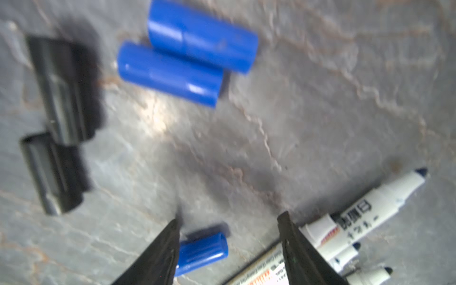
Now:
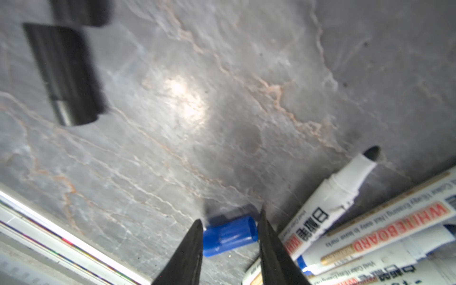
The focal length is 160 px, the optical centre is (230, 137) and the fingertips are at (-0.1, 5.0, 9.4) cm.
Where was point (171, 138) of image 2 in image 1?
[153, 208]
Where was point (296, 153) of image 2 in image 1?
[257, 212]
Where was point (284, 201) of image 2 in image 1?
[251, 246]
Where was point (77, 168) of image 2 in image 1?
[53, 238]
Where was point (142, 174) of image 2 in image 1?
[123, 237]
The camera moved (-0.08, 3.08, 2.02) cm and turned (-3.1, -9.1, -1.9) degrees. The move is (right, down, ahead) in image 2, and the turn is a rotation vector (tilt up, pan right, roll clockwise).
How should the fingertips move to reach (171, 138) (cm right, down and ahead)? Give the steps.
In image 1: (153, 208)
Lens distortion: small, but non-square pixels can throw off triangulation
Estimated depth ≈ 7.9 cm
Right of the camera = (x - centre x) · depth / focal length = (171 - 230) · 7.9 / 160 = -2.9 cm
Down from the camera = (y - centre y) · depth / focal length = (138 - 137) · 7.9 / 160 = 0.0 cm
From the fingertips = (right, down, depth) - fingertips = (-2.9, 0.0, 7.9) - (-0.1, 5.0, 9.4) = (-2.8, -5.0, -1.5) cm
Between the fingers? no
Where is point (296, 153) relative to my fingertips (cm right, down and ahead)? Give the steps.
In image 1: (257, 212)
Lens distortion: small, but non-square pixels can throw off triangulation
Estimated depth ≈ 7.5 cm
Right of the camera = (x - centre x) · depth / focal length = (296 - 230) · 7.5 / 160 = 3.1 cm
Down from the camera = (y - centre y) · depth / focal length = (153 - 137) · 7.5 / 160 = 0.8 cm
From the fingertips = (right, down, depth) - fingertips = (3.1, 0.8, 7.5) - (-0.1, 5.0, 9.4) = (3.2, -4.2, -1.9) cm
Between the fingers? no
